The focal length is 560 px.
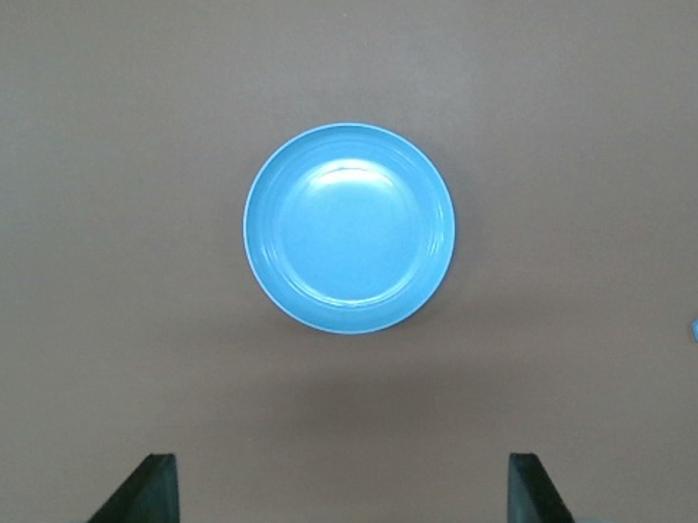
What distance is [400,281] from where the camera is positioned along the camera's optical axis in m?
0.544

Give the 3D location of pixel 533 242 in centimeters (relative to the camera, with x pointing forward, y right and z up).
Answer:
(54.0, 18.1, 1.9)

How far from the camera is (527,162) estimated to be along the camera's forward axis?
1.743 feet

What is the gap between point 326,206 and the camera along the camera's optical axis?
1.784ft

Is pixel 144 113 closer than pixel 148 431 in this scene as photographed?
Yes

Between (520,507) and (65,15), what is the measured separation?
0.590m

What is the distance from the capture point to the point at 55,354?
58.2 centimetres

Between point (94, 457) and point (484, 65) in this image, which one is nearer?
point (484, 65)

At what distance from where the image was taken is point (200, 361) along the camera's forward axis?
1.881ft

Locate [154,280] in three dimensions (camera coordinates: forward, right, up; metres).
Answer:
(0.566, -0.192, -0.018)

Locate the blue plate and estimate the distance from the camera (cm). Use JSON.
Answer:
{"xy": [349, 228], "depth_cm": 54.4}

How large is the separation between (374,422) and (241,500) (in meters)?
0.162

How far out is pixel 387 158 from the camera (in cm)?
53.2

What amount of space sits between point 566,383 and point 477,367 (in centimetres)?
9.2

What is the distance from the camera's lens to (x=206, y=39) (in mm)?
536

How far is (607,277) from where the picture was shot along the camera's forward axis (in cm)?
53.9

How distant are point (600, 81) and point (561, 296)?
0.209 meters
